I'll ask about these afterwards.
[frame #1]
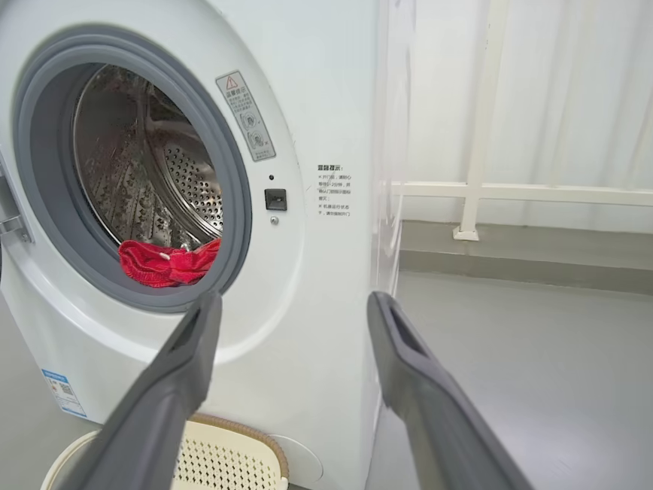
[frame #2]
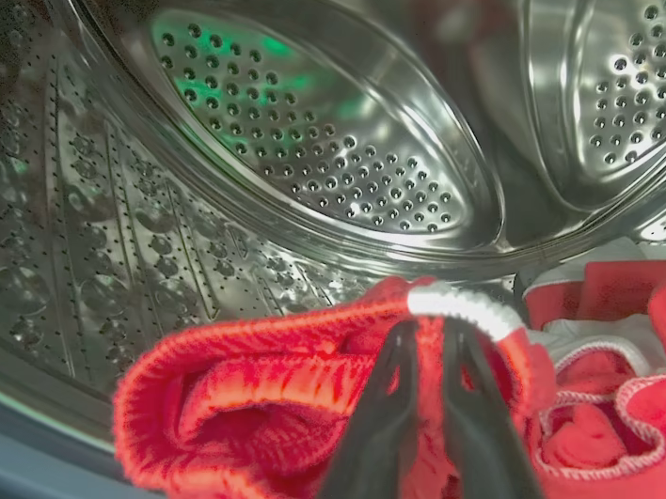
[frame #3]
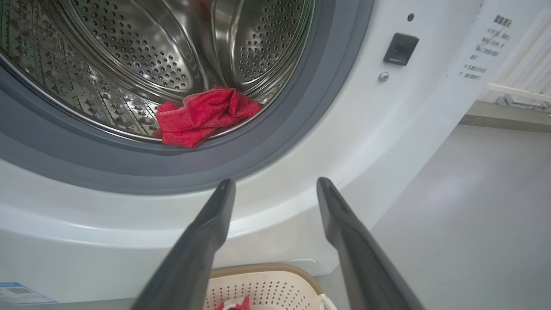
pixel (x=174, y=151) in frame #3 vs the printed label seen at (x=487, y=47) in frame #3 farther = Pixel (x=174, y=151) in frame #3.
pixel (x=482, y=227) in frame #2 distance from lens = 363 mm.
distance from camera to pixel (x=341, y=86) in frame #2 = 354 mm.
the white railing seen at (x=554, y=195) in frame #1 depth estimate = 1023 mm.
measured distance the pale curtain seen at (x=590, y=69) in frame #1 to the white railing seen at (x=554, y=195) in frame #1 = 315 mm.
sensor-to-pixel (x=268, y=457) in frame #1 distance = 461 mm.
